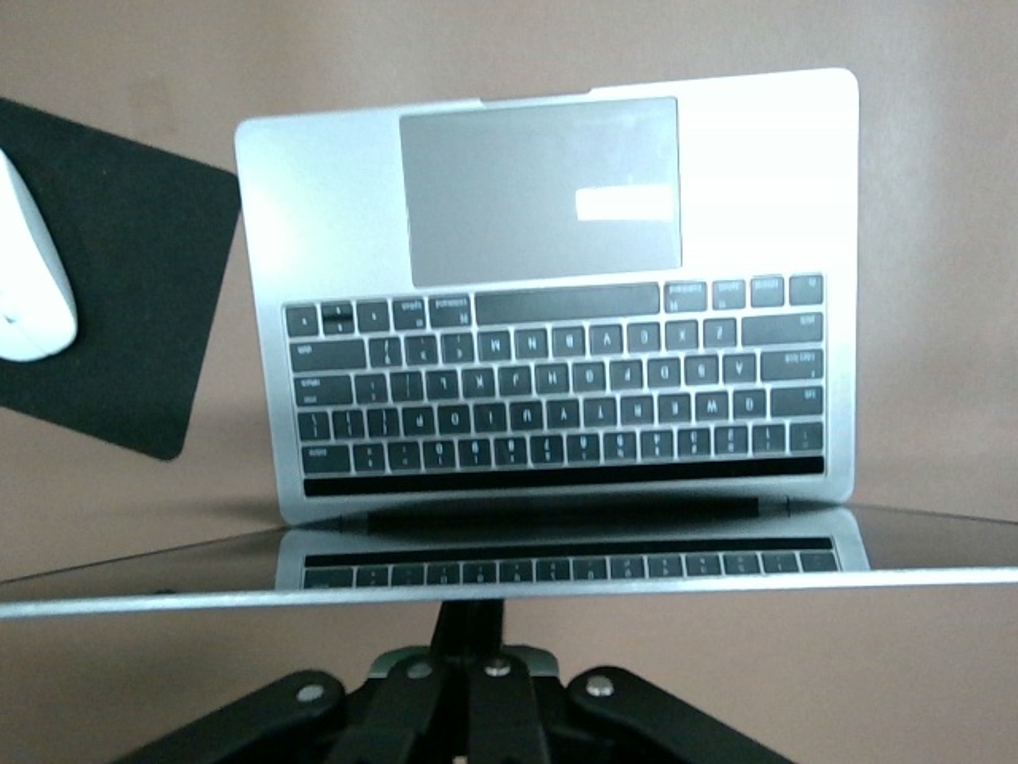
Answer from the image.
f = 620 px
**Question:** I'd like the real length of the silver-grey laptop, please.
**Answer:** about 300 mm

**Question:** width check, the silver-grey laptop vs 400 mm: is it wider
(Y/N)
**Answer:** N

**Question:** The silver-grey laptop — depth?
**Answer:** about 307 mm

